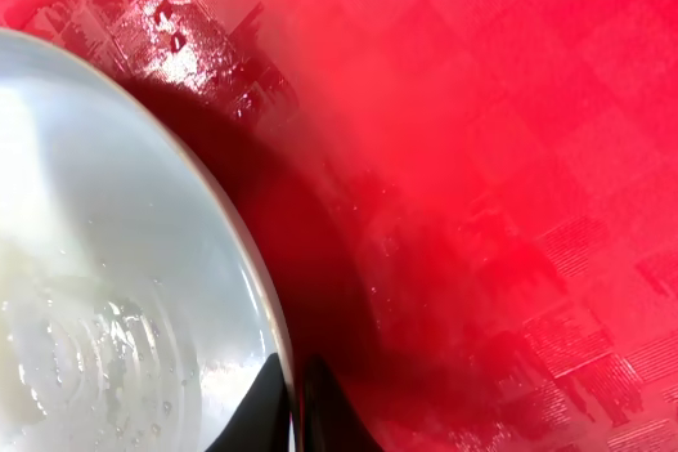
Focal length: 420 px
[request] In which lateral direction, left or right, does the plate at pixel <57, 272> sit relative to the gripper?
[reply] Left
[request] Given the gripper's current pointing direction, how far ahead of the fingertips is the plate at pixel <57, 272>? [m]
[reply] 0.032 meters
